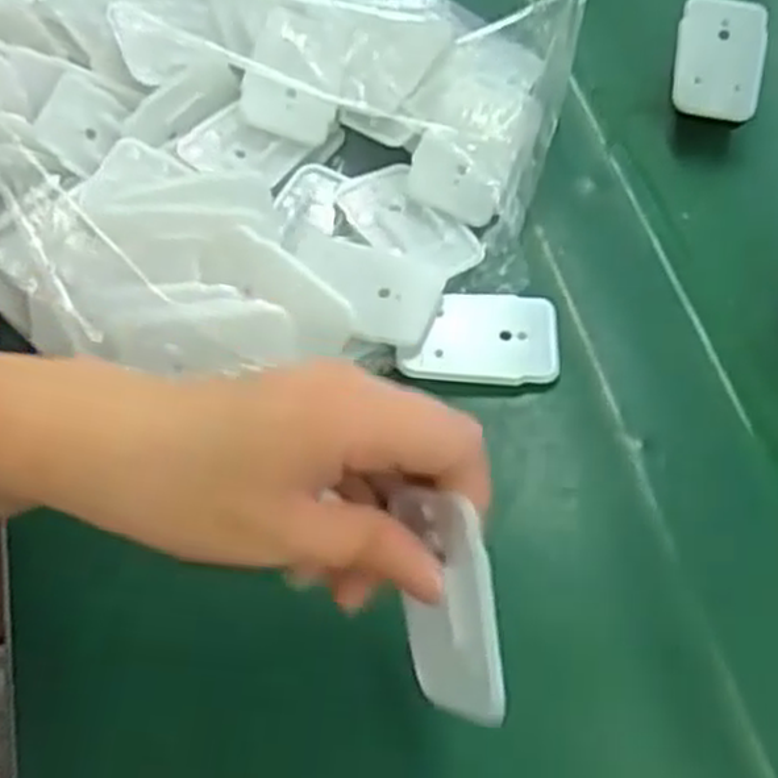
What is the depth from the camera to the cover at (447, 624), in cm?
30.1
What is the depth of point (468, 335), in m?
0.429
